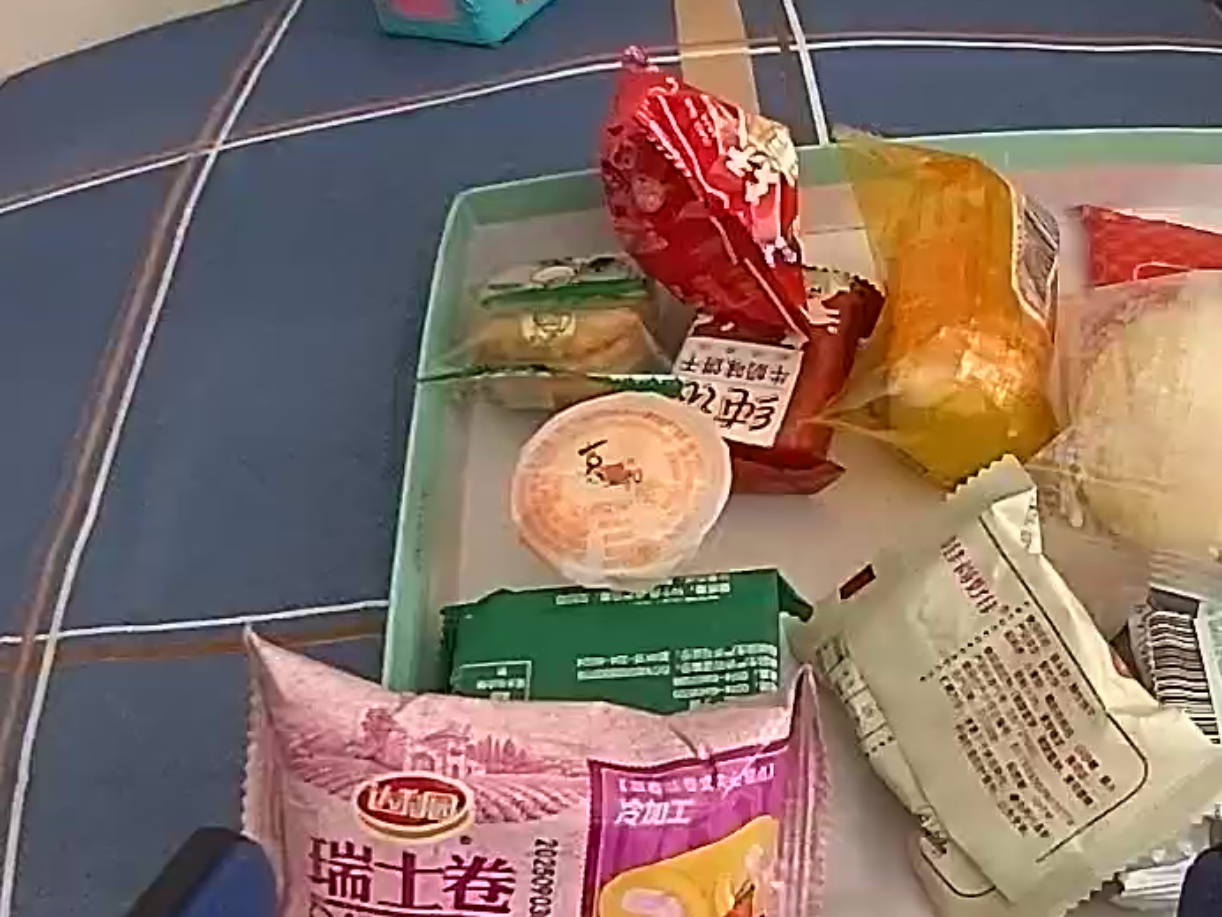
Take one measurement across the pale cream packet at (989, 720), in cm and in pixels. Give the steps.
True size ≈ 5.1 cm
Edges: (890, 791), (1103, 640)
Apparent size = √((1103 − 890)² + (791 − 640)²) = 261 px
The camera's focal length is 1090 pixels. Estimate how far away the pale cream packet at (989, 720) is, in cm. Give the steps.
Distance from the camera = focal length × true size / apparent size = 1090 × 5.1 / 261 = 21.3 cm
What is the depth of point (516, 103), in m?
0.387
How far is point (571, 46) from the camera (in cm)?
41.1
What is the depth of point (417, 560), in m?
0.245
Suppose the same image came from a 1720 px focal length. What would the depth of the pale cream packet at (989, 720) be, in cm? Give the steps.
Distance from the camera = focal length × true size / apparent size = 1720 × 5.1 / 261 = 33.6 cm
